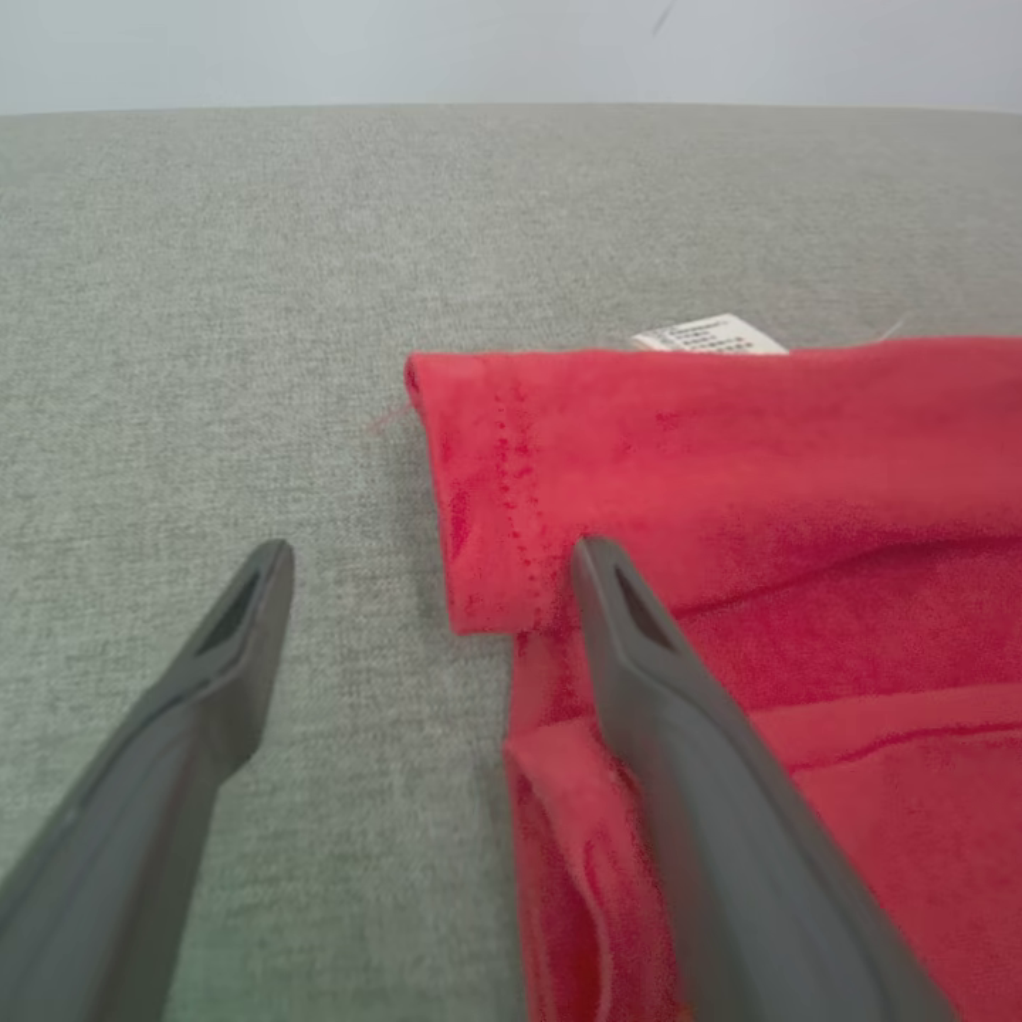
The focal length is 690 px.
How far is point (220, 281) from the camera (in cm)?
18.0
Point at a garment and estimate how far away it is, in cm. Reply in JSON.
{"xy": [977, 537], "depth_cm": 12.2}
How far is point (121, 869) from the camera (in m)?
0.062
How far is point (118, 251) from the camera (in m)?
0.189
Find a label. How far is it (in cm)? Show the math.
Location: (706, 331)
Edge pixels: (636, 334), (764, 334)
Apparent span = 764 - 636 = 128 px
Actual span ≈ 3.3 cm
Depth = focal length × actual span / apparent span = 690 × 3.3 / 128 = 17.8 cm
